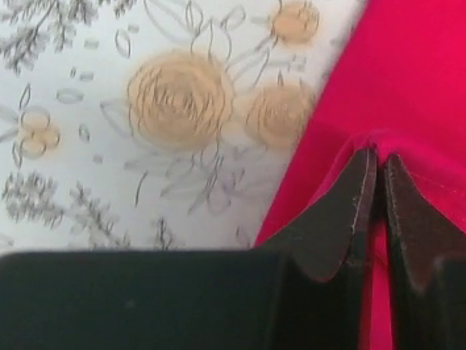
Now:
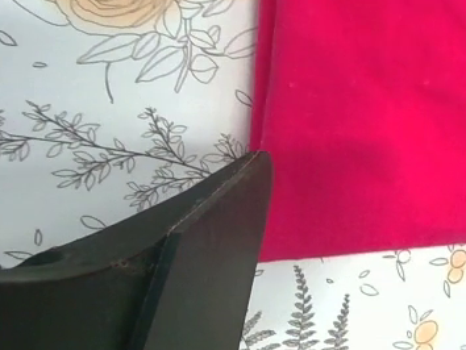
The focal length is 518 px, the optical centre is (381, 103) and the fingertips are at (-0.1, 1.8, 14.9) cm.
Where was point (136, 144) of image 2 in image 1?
[140, 245]
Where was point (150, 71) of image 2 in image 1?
[175, 190]
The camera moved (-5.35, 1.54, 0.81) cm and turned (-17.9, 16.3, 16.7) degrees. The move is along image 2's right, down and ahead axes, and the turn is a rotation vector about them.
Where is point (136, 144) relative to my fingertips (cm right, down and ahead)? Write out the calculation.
Same point in image 1: (140, 245)
Lens distortion: small
Without the rotation = (140, 245) rotated by (17.9, -16.3, -16.7) degrees = (-10, 184)
Parallax in x = -10 - 136 = -146 px
Pixels from centre = -10 - 381 = -391 px
Depth = (focal length · move right - pixels from centre · move ahead) / parallax = (518 · (-5.35) - (-391) · 0.81) / (-146) = (-2771.3 - (-316.71)) / (-146) = -2454.59 / (-146) = 16.8 cm
Right of the camera = (x - centre x) · depth / focal length = (136 - 381) · 16.8 / 518 = -7.9 cm
Down from the camera = (y - centre y) · depth / focal length = (144 - 103) · 16.8 / 518 = 1.3 cm
From the fingertips = (right, down, depth) - fingertips = (-7.9, 1.3, 16.8) - (-0.1, 1.8, 14.9) = (-7.8, -0.5, 1.9) cm
Between the fingers? no
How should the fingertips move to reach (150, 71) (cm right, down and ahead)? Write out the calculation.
Same point in image 1: (175, 190)
Lens distortion: small
Without the rotation = (175, 190) rotated by (17.9, -16.3, -16.7) degrees = (2, 116)
Parallax in x = 2 - 150 = -148 px
Pixels from centre = 2 - 381 = -379 px
Depth = (focal length · move right - pixels from centre · move ahead) / parallax = (518 · (-5.35) - (-379) · 0.81) / (-148) = (-2771.3 - (-306.99)) / (-148) = -2464.31 / (-148) = 16.7 cm
Right of the camera = (x - centre x) · depth / focal length = (150 - 381) · 16.7 / 518 = -7.4 cm
Down from the camera = (y - centre y) · depth / focal length = (71 - 103) · 16.7 / 518 = -1.0 cm
From the fingertips = (right, down, depth) - fingertips = (-7.4, -1.0, 16.7) - (-0.1, 1.8, 14.9) = (-7.3, -2.8, 1.8) cm
Between the fingers? no
